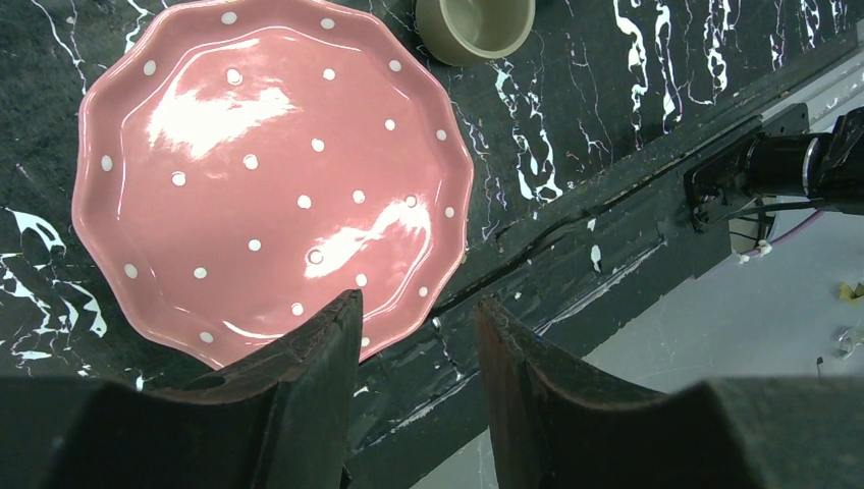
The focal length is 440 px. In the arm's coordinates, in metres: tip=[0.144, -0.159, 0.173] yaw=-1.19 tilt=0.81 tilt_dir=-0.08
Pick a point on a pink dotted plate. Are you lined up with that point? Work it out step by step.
Pink dotted plate: pixel (277, 168)
Going straight down, the gripper lands at: (334, 249)
Error right in the picture ≈ -0.028 m
Error up in the picture ≈ 0.045 m
Picture right, in the arm's axes = (cos(yaw), sin(yaw)) = (cos(-1.19), sin(-1.19)) = (0.372, -0.928)
Picture up, in the arm's axes = (-sin(yaw), cos(yaw)) = (0.928, 0.372)
Move = error right * picture right + error up * picture up = -0.028 * (0.372, -0.928) + 0.045 * (0.928, 0.372) = (0.031, 0.043) m
Target = tip + move = (0.144, -0.159) + (0.031, 0.043) = (0.175, -0.116) m
Distance to move = sqrt(0.031^2 + 0.043^2) = 0.053 m
Lined up (within 0.02 m)? 0.053 >= 0.02, so no
